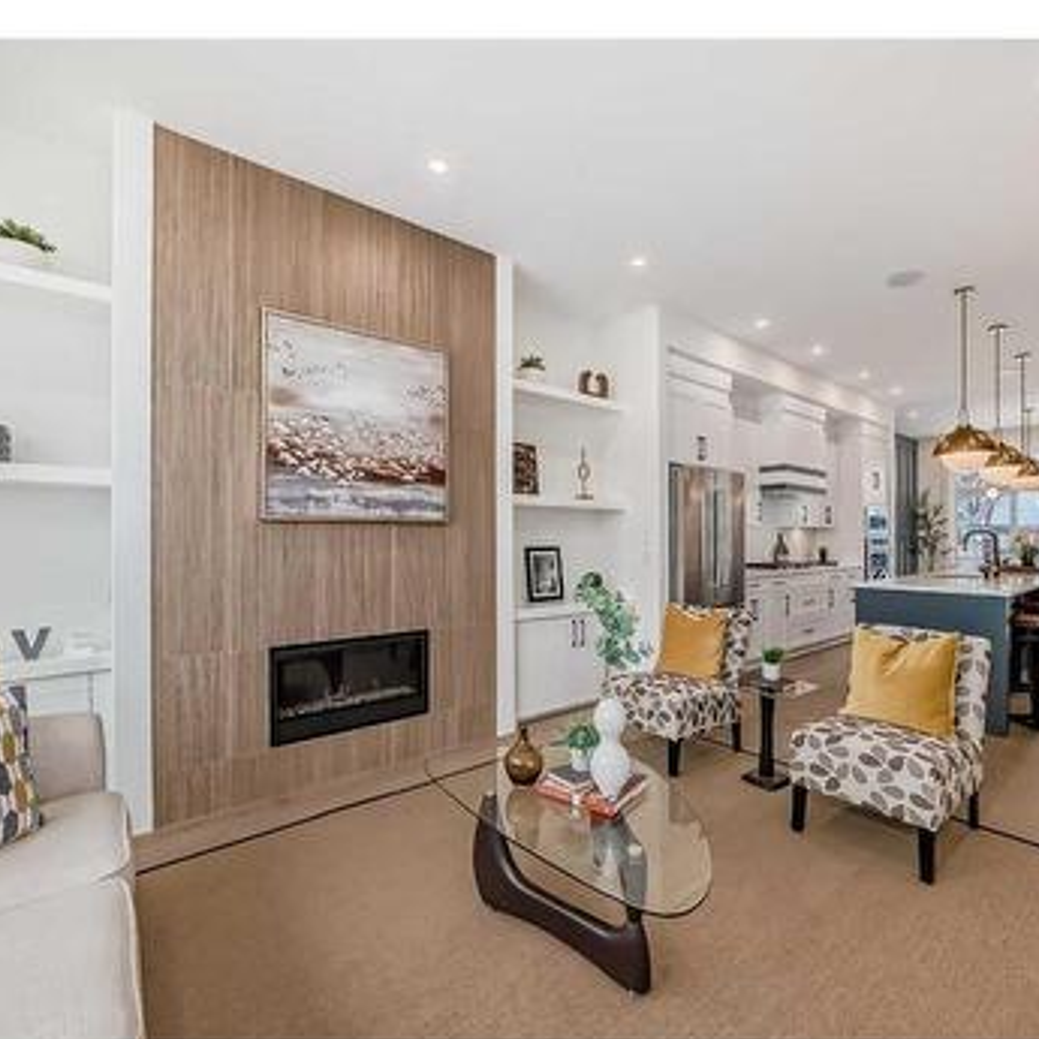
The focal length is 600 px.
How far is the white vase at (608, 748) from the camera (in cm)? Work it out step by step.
Edge pixels: (610, 696), (610, 801)
Physical span ≈ 33.8 cm
Span in the image = 801 − 696 = 105 px
Depth = focal length × physical span / span in the image = 600 × 33.8 / 105 = 193.1 cm
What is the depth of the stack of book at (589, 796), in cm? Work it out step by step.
Edge pixels: (534, 785), (642, 795)
Physical span ≈ 35.6 cm
Span in the image = √((642 − 534)² + (795 − 785)²) = 108 px
Depth = focal length × physical span / span in the image = 600 × 35.6 / 108 = 197.8 cm
